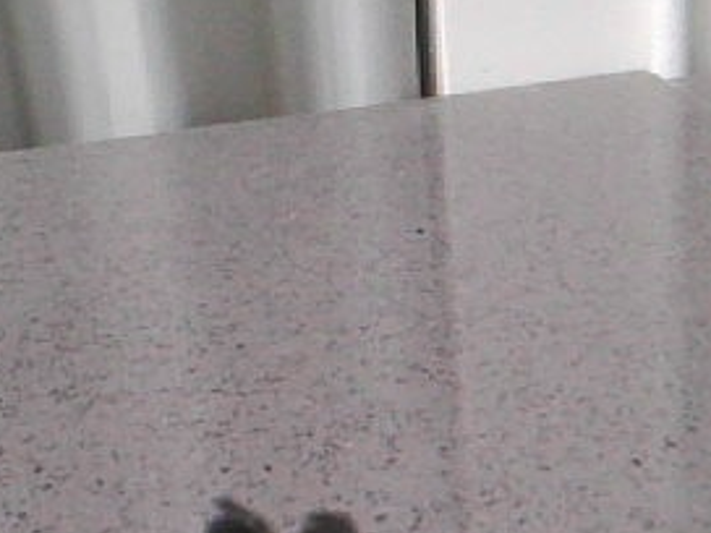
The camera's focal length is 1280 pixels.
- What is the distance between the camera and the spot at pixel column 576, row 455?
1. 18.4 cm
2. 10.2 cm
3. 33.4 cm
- 3. 33.4 cm
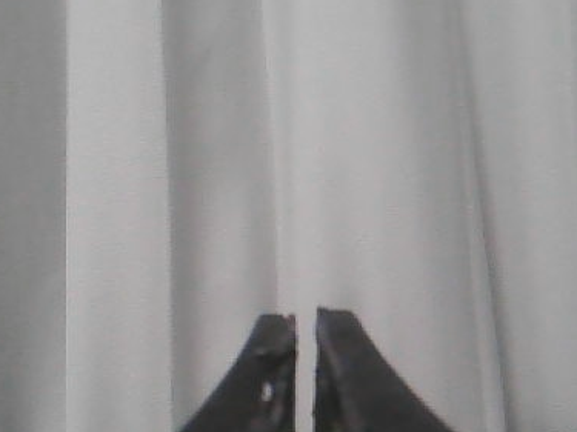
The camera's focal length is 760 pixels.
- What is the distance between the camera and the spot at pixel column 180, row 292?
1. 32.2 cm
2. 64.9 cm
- 2. 64.9 cm
